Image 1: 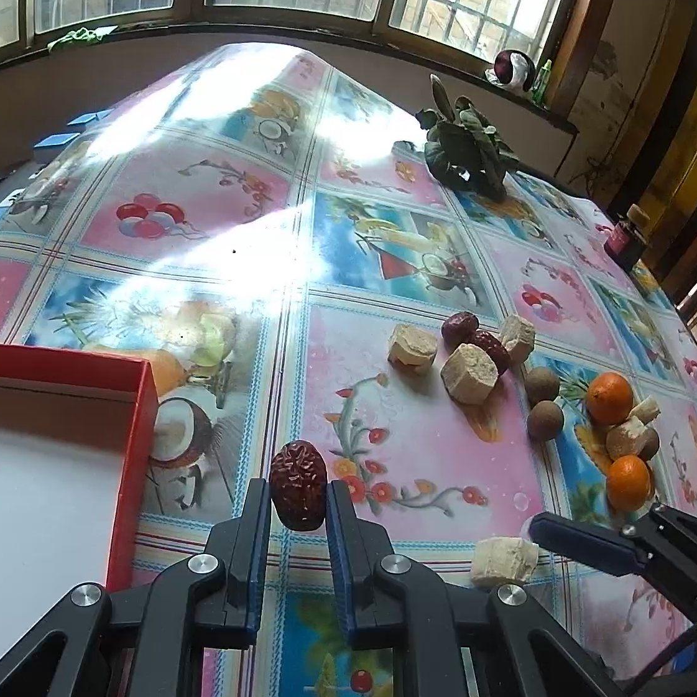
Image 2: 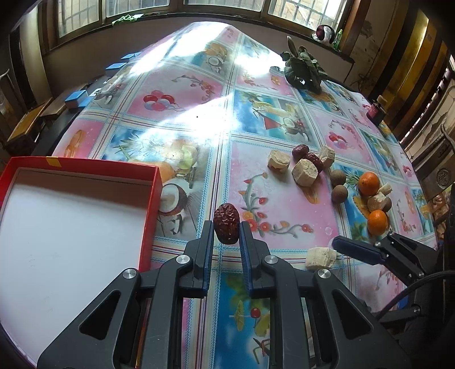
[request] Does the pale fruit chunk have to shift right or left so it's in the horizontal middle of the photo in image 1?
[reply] Left
